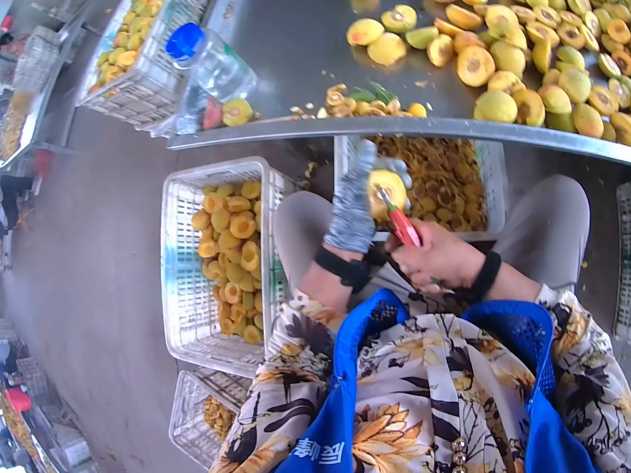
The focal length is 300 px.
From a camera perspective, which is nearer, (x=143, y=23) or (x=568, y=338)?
(x=568, y=338)

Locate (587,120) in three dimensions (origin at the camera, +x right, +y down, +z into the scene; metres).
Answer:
(0.435, -0.189, 0.294)

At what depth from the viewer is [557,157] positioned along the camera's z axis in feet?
2.209

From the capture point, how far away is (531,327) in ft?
0.805

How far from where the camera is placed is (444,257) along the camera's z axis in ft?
1.004

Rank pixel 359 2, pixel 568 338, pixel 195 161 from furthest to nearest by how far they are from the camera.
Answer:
1. pixel 195 161
2. pixel 359 2
3. pixel 568 338

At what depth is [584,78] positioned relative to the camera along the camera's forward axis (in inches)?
11.08

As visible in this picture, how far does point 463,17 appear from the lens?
0.372m

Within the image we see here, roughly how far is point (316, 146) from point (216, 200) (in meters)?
0.352

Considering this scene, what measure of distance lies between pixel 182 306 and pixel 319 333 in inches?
24.08

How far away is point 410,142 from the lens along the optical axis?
2.458 ft

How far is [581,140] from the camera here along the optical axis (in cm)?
30.4

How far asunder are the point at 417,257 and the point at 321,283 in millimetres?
117

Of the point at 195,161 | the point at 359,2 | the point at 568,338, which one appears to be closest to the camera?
the point at 568,338

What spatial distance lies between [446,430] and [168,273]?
790mm

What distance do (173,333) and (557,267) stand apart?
91.6 cm

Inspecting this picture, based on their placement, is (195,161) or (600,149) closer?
(600,149)

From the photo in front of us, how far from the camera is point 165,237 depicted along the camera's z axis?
29.81 inches

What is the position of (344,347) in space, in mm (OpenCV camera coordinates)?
(25, 99, 252)

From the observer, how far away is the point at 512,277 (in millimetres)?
278

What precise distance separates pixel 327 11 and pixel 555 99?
48.6 cm

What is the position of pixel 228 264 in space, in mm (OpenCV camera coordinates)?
(-246, 80, 809)

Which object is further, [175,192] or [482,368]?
[175,192]
